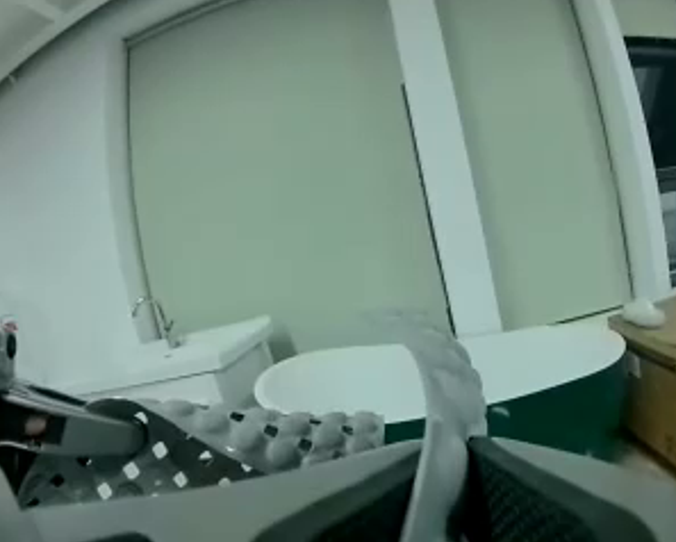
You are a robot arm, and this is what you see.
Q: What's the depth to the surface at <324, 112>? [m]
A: 1.72 metres
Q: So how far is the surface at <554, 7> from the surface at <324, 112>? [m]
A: 1.44 metres
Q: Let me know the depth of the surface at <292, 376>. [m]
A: 1.39 metres
